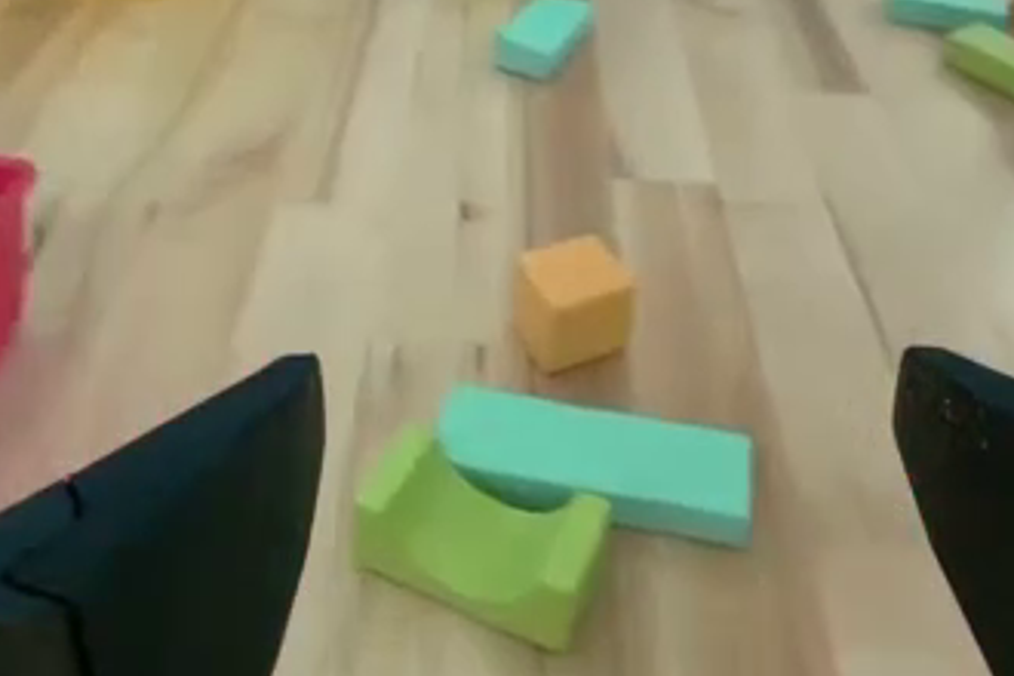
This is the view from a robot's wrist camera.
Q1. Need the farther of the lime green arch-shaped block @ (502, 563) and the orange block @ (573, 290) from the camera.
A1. From the camera's viewpoint, the farther of the lime green arch-shaped block @ (502, 563) and the orange block @ (573, 290) is the orange block.

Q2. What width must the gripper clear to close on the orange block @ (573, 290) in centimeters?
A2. The estimated width of the orange block @ (573, 290) is 4.1 centimeters.

